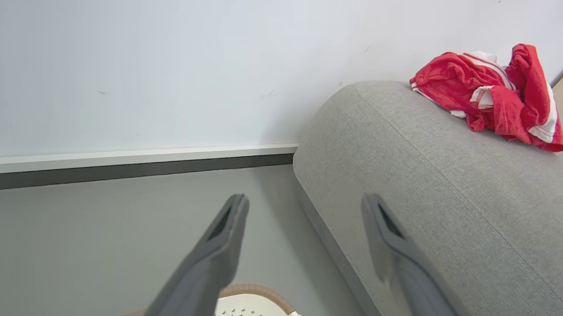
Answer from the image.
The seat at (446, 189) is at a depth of 0.352 m.
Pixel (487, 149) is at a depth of 0.397 m.
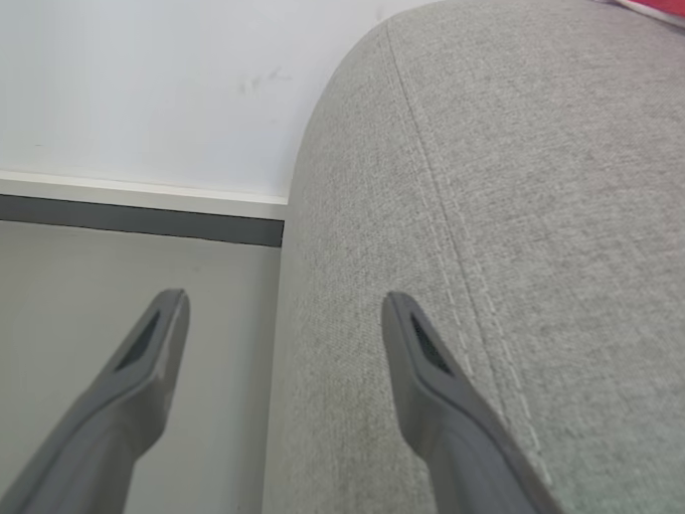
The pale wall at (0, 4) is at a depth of 0.386 m.
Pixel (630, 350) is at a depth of 0.107 m.
